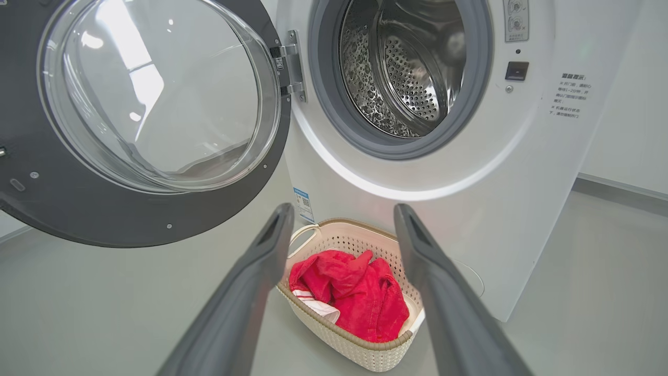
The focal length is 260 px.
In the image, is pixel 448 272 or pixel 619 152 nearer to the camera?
pixel 448 272

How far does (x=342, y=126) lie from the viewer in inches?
20.58

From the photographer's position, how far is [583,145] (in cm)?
29.2

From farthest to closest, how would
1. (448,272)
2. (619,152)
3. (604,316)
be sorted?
(619,152), (604,316), (448,272)

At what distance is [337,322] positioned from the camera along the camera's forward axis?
0.493 meters

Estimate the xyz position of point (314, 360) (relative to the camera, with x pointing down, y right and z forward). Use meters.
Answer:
(0.301, -0.037, 0.504)

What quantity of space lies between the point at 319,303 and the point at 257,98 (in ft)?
1.290

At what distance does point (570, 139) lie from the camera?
296 millimetres

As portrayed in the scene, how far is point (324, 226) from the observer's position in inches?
23.74

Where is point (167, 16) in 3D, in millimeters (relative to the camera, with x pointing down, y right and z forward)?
(-249, -216, 320)

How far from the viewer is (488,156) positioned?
37.9 centimetres

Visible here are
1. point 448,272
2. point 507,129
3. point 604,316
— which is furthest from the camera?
point 604,316

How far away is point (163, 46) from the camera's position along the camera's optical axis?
0.328 meters

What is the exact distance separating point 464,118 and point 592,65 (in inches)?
5.85

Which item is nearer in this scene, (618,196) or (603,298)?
(603,298)

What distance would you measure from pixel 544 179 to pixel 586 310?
0.403 m

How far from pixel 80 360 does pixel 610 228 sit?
1366mm

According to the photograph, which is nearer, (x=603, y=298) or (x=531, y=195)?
(x=531, y=195)

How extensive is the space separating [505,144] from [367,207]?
28.2cm

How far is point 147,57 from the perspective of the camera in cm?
31.9

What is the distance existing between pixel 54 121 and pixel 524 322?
0.826 metres

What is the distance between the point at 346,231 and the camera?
601mm

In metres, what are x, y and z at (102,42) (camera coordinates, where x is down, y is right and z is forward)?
(-0.193, -0.269, 0.282)
